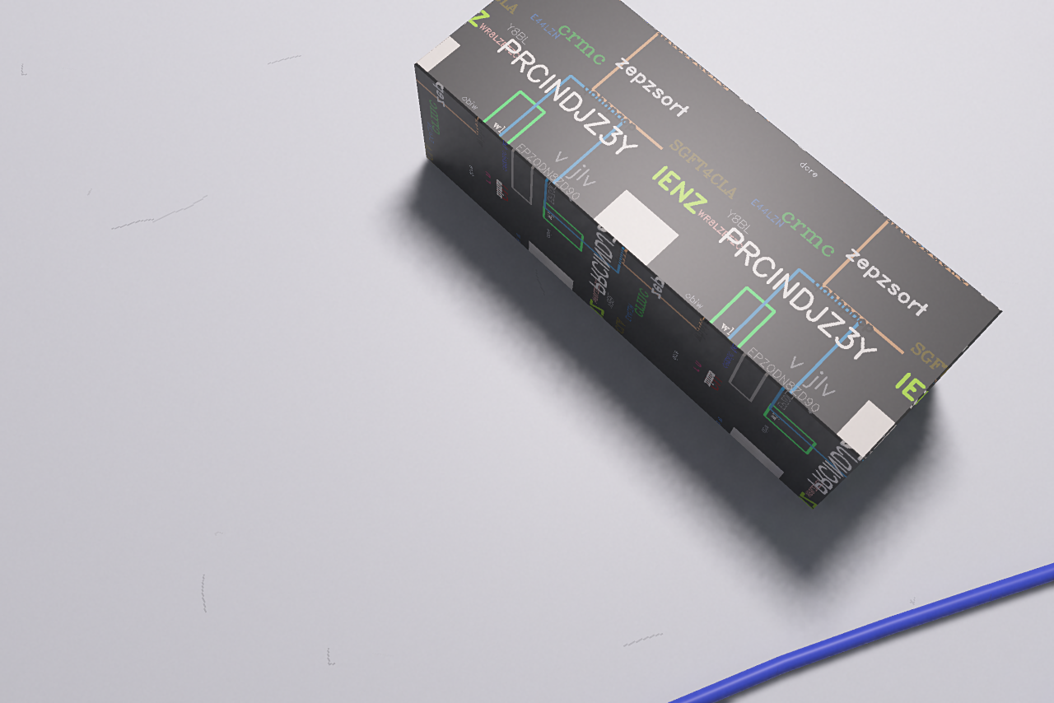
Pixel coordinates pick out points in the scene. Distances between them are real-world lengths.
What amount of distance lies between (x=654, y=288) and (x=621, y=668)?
13.1cm

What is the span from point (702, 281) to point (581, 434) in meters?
0.082

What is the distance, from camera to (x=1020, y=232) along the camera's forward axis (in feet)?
1.513

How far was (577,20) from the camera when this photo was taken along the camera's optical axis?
1.366 ft

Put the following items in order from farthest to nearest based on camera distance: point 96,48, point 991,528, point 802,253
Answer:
point 96,48, point 991,528, point 802,253

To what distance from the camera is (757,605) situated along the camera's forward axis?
0.407 metres

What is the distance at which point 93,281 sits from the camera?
44.8cm

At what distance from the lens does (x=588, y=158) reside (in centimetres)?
39.6

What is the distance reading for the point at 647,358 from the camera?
1.438 feet

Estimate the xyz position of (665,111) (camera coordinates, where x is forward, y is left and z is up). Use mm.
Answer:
(403, -48, 84)

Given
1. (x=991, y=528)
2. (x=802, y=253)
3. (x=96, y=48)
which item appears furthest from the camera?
(x=96, y=48)

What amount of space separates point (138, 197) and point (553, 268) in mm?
168

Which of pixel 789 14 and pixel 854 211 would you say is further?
pixel 789 14

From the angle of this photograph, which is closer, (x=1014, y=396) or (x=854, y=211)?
(x=854, y=211)

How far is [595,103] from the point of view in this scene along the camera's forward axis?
404 mm

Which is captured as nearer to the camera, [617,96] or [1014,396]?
[617,96]

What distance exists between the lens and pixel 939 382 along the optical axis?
43.8 centimetres

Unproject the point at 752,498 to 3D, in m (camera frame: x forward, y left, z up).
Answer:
(0.421, -0.082, -0.053)

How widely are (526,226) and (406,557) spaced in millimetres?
131

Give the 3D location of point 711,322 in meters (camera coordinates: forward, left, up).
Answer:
(0.375, -0.060, 0.009)

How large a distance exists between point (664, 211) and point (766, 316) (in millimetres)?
50

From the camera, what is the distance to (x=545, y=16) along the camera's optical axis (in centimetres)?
41.7

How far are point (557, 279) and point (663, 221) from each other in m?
0.074
